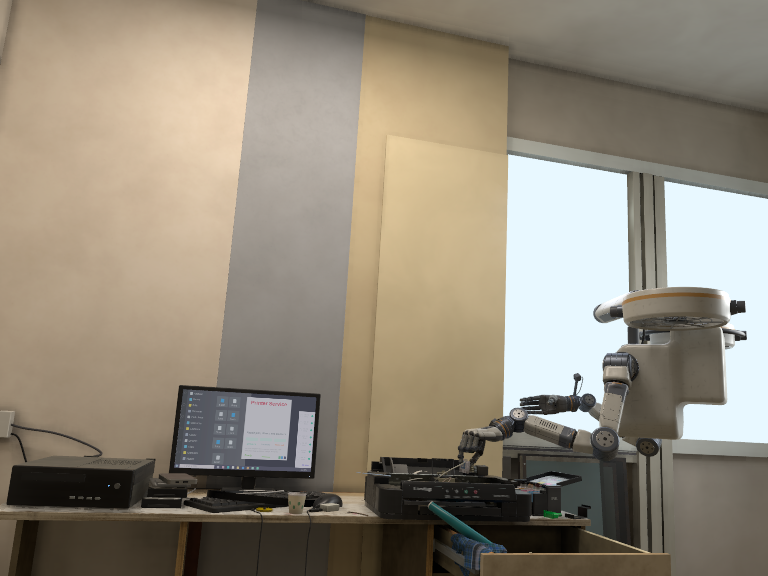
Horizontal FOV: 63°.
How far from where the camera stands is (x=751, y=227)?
300.3cm

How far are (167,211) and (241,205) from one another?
0.836 feet

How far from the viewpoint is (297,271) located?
2.29 metres

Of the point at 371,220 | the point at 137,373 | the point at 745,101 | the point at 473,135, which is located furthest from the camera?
the point at 745,101

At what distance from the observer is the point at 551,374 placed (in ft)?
8.50

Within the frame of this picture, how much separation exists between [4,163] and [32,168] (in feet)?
0.28

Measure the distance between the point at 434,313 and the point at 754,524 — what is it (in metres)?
1.72

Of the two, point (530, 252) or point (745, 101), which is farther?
point (745, 101)

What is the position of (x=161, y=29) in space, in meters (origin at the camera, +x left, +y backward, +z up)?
(0.815, -2.306, 0.947)

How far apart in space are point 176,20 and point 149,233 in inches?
32.15

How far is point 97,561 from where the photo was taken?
196.3 cm

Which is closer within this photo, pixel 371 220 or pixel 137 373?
pixel 137 373

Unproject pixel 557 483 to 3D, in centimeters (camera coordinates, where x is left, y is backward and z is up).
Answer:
(-54.2, -196.6, -61.0)

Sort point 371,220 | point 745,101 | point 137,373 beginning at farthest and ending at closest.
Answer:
point 745,101, point 371,220, point 137,373

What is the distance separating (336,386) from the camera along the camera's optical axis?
2.25 m

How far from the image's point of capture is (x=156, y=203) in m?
2.20

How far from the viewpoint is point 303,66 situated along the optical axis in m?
2.43

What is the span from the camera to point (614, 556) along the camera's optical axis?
59.96 inches

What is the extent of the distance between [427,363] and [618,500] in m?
0.96

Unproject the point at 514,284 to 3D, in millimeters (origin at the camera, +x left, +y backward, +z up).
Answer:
(-542, -2617, 15)

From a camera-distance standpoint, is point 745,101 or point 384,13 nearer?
point 384,13

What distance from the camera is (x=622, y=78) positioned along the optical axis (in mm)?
2904

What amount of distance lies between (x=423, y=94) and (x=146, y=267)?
1.27 meters
